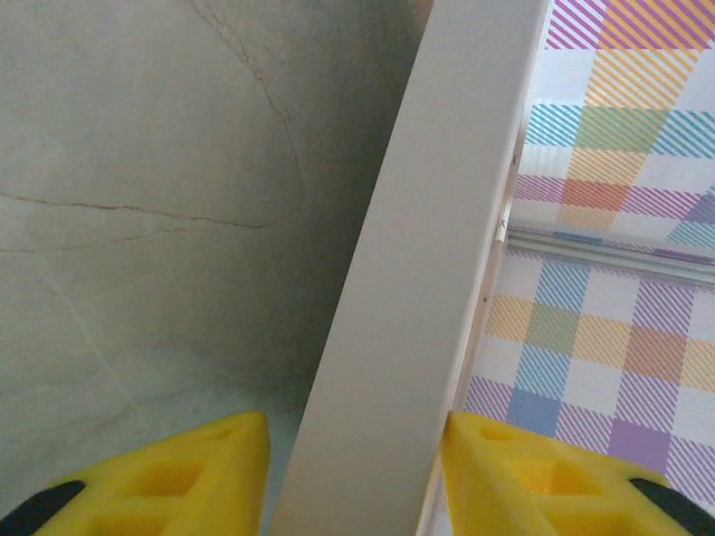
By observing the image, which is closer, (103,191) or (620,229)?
(103,191)

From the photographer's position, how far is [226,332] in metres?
0.124

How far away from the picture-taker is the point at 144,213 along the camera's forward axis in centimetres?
9.0

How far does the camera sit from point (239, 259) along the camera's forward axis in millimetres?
122

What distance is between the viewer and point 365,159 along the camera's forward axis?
0.604ft

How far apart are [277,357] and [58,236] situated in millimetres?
90

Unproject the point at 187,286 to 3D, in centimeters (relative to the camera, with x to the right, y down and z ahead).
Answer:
(-4.0, 0.4, 10.6)

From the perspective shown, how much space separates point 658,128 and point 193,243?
57.8 centimetres

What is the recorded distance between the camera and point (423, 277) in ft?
0.300

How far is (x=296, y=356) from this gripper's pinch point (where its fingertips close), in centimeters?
7.6

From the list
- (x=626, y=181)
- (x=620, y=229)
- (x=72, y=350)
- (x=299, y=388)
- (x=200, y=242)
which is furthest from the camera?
(x=620, y=229)

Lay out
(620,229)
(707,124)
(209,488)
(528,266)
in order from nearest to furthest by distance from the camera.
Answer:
(209,488) → (707,124) → (620,229) → (528,266)

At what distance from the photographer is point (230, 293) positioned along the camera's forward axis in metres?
0.122

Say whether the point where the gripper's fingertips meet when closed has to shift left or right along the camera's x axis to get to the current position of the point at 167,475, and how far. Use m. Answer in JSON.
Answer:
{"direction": "left", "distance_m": 0.031}

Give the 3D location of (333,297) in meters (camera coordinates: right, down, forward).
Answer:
(-0.007, 0.012, 0.185)

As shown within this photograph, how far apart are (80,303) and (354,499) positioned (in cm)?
6.4

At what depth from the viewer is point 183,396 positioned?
113 mm

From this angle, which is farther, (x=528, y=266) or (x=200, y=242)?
(x=528, y=266)

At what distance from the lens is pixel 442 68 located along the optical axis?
10.3cm

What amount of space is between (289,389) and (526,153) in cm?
57.1

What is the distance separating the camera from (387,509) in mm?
82

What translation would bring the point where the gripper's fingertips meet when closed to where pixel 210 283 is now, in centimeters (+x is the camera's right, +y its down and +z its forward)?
(-3.7, -3.2, 2.0)

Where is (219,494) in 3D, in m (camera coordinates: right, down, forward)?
(-0.019, 0.032, 0.062)

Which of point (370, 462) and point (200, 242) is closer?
point (370, 462)

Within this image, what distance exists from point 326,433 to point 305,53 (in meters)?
0.106

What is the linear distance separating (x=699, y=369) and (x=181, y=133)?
37.71 inches

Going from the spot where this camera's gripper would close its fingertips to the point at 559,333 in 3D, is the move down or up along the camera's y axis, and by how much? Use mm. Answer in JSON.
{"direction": "down", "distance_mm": 90}
